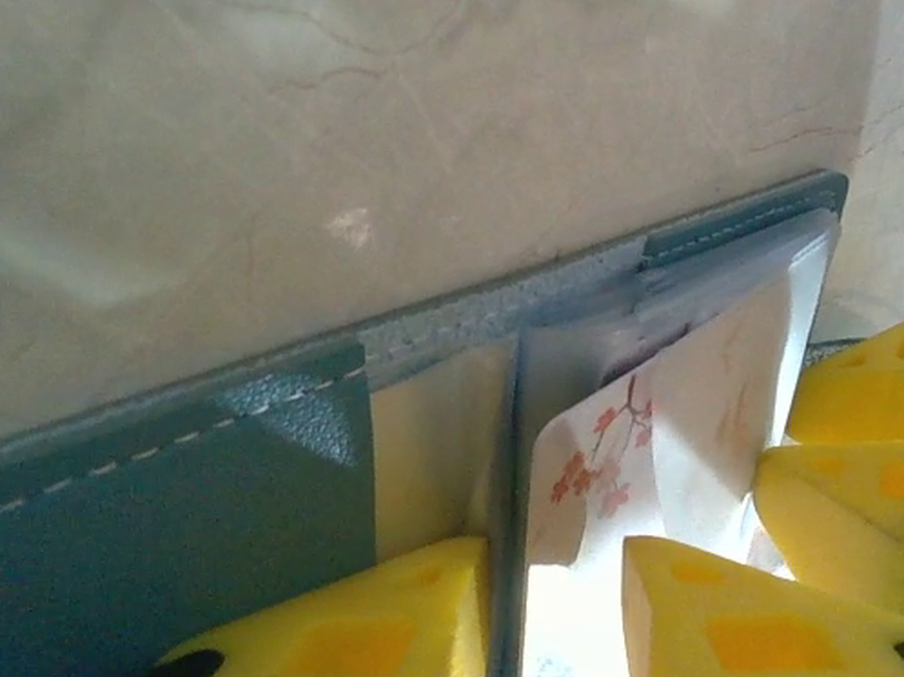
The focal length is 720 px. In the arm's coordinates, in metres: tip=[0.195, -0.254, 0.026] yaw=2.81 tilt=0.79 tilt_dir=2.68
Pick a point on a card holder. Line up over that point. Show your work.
Card holder: pixel (146, 520)
Going straight down, the gripper lands at: (554, 573)
Gap right in the image ≈ -0.038 m
Gap up in the image ≈ 0.031 m
Image right, in the arm's axes = (cos(yaw), sin(yaw)) = (cos(2.81), sin(2.81)) = (-0.946, 0.326)
Image up, in the arm's axes = (-sin(yaw), cos(yaw)) = (-0.326, -0.946)
Move = gap right × image right + gap up × image up = -0.038 × (-0.946, 0.326) + 0.031 × (-0.326, -0.946) = (0.026, -0.042) m
New position = tip + move = (0.195, -0.254) + (0.026, -0.042) = (0.221, -0.296) m
Distance to move = √(0.026² + (-0.042)²) = 0.049 m
Lined up to begin with (within 0.02 m)? 0.049 ≥ 0.02, so no
